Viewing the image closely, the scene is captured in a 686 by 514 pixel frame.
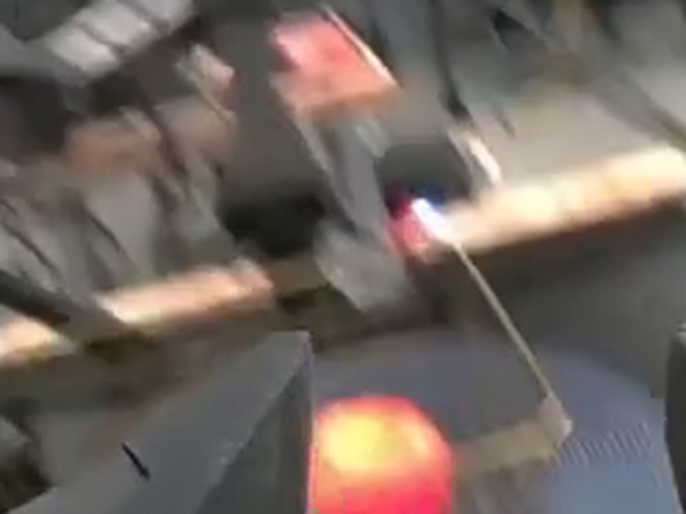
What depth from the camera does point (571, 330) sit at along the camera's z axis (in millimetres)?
533

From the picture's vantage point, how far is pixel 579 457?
43.2 cm

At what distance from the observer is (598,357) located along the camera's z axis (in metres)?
0.500

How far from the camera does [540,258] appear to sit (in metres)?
0.619

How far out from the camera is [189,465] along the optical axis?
73 mm

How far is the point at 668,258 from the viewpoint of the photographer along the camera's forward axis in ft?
1.895

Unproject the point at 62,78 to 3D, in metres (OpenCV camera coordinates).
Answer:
(-0.106, -0.068, 0.351)

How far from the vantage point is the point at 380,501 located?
38.1 cm

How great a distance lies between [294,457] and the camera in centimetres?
9.4

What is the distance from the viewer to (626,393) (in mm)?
466
